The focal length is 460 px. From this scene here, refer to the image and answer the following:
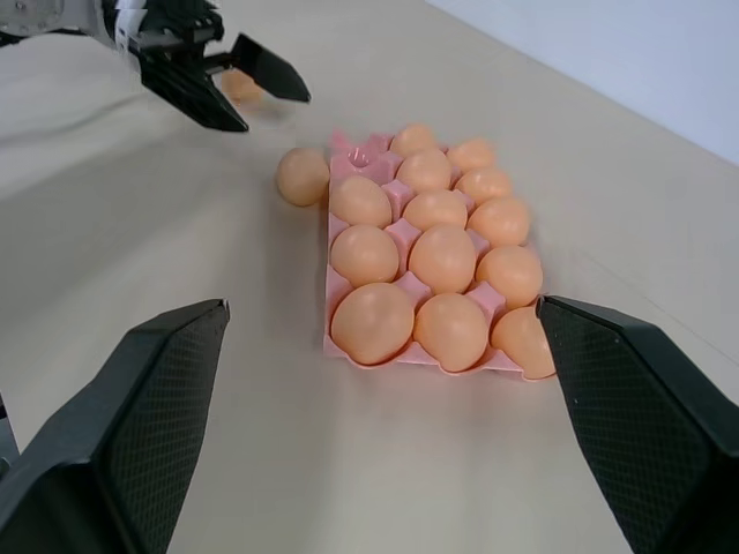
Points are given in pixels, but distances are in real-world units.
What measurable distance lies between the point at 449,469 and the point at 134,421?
0.201m

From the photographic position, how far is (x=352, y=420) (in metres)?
0.242

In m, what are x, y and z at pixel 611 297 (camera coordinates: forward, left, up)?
(0.348, -0.191, -0.016)

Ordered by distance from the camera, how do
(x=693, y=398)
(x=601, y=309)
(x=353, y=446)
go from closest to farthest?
(x=693, y=398) → (x=601, y=309) → (x=353, y=446)

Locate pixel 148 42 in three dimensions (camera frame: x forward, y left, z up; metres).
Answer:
(0.293, 0.139, 0.153)

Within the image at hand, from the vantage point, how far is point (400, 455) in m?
0.232

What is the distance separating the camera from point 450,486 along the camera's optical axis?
0.732ft

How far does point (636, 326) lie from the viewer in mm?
76

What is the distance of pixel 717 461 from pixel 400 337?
18.9 centimetres

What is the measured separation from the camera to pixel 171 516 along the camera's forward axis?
0.070 m

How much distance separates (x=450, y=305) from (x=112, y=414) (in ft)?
0.686

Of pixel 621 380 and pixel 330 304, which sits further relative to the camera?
pixel 330 304

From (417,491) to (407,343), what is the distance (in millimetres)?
74

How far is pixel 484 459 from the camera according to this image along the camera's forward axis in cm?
23.7

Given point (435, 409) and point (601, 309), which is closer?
point (601, 309)

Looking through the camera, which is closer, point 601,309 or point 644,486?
point 644,486

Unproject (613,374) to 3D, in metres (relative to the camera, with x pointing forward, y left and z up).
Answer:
(0.074, -0.041, -0.016)

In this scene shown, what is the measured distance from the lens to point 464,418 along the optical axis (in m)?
0.254

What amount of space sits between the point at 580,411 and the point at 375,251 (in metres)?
0.193

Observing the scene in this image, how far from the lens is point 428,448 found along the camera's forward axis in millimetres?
237

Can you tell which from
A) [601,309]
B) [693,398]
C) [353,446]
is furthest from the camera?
[353,446]

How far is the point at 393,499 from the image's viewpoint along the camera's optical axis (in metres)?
0.215
